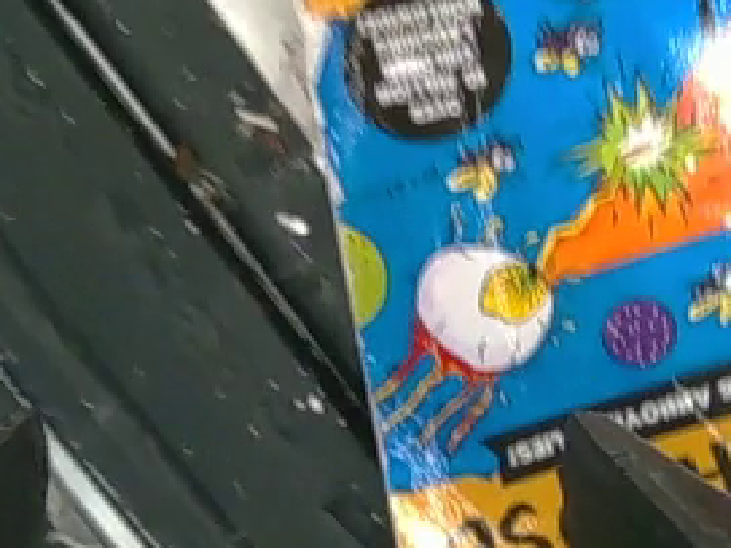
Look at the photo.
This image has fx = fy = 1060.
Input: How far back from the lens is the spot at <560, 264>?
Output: 20.7 centimetres.
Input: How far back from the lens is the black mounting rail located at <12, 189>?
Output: 23.9 centimetres.
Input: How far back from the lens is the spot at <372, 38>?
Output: 19.8 centimetres.
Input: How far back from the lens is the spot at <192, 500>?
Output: 25.4 centimetres.
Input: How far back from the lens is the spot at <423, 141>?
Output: 20.2 centimetres.
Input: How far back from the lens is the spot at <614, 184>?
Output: 20.2 centimetres.
